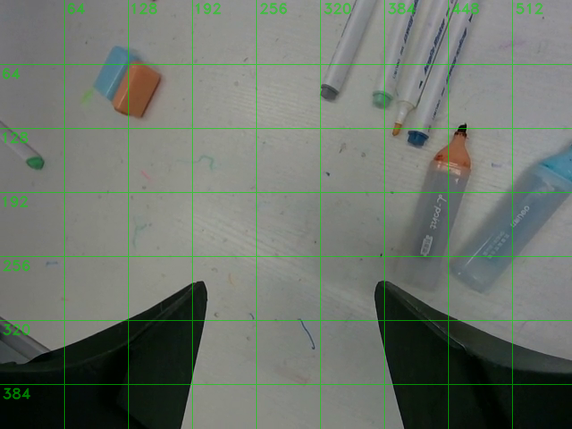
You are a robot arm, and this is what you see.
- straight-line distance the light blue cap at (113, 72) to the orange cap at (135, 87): 2.5 cm
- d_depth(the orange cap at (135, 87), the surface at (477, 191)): 6.0 cm
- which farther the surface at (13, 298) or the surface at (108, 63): the surface at (13, 298)
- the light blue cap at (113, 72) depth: 27.9 cm
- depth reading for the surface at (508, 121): 20.8 cm
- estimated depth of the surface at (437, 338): 8.9 cm
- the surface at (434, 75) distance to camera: 21.0 cm
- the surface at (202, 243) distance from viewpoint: 28.0 cm
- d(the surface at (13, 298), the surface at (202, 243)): 23.6 cm
